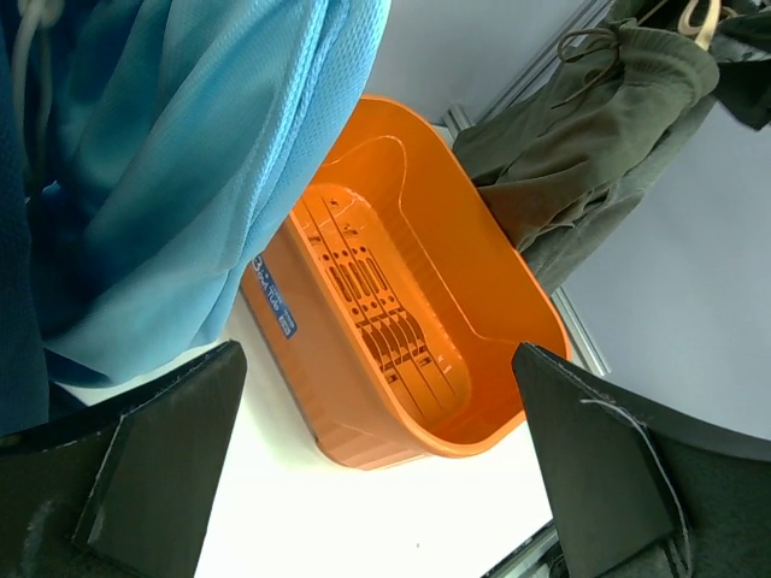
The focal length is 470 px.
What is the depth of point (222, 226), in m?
0.19
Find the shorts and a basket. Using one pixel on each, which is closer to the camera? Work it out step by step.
Shorts: at (578, 133), depth ~ 48.8 cm
Basket: at (505, 302), depth ~ 56.2 cm
Depths: 48.8 < 56.2
Answer: shorts
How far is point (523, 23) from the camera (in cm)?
80.0
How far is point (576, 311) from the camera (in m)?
0.82
